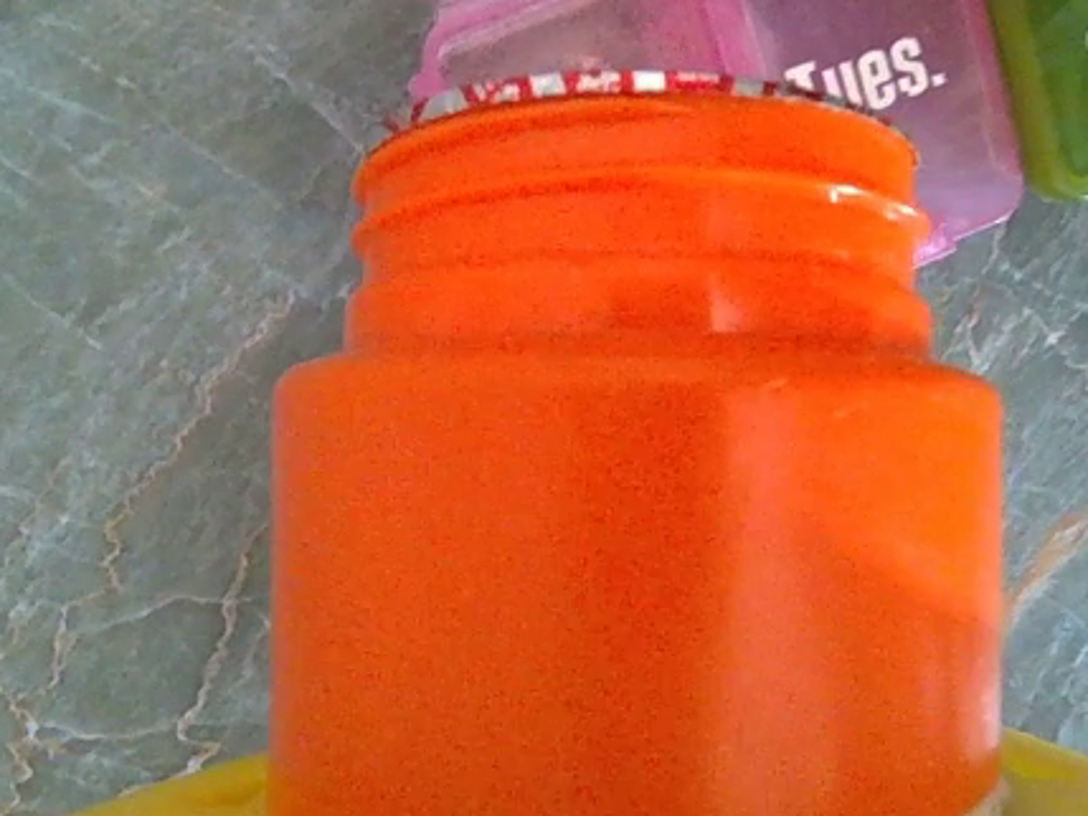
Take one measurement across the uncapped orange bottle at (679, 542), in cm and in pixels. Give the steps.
True span ≈ 4.7 cm
Endpoints: (272, 542), (1000, 542)
Apparent span = 1000 - 272 = 728 px
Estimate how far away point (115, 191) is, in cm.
10.9
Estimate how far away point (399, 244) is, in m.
0.07
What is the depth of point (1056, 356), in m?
0.14
